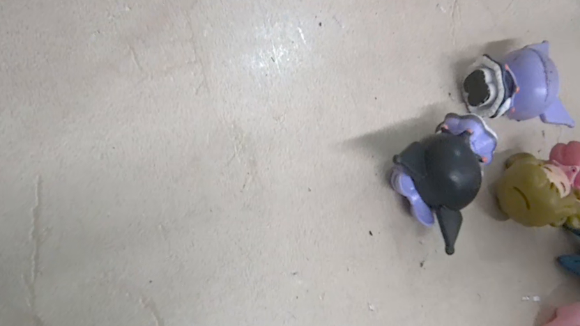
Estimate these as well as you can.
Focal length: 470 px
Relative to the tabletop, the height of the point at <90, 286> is 0.0 inches.
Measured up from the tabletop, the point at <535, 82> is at 1.2 inches.
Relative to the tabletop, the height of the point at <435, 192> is 0.9 inches.
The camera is 7.5 inches above the tabletop.
